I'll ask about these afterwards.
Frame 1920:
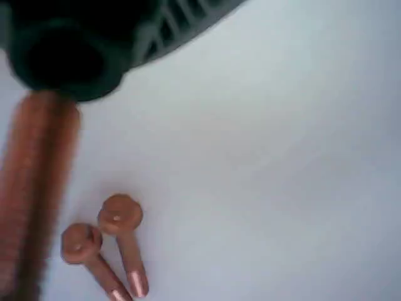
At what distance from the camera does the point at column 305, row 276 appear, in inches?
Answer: Estimated at 7.7 in.
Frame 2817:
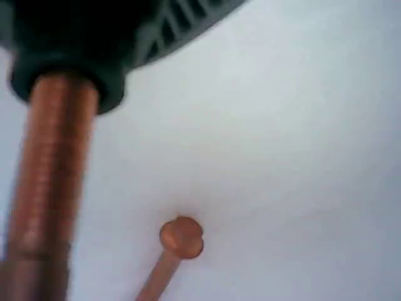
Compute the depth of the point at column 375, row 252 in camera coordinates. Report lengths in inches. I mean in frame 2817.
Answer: Somewhere near 8.4 in.
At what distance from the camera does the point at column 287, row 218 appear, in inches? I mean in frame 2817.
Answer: About 9.2 in.
